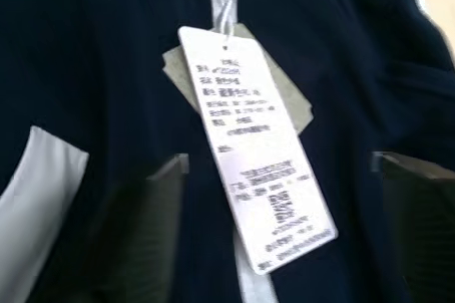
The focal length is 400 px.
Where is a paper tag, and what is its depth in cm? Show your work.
Pixel: (280, 211)
Edges: (207, 31), (297, 257)
Size in the image = sqrt((297 - 207)**2 + (257 - 31)**2) = 243 px
Real size ~ 10.1 cm
Depth = focal length * real size / size in the image = 400 * 10.1 / 243 = 16.6 cm
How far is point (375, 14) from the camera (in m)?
0.264
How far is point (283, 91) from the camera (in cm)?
19.4
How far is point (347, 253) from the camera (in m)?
0.164
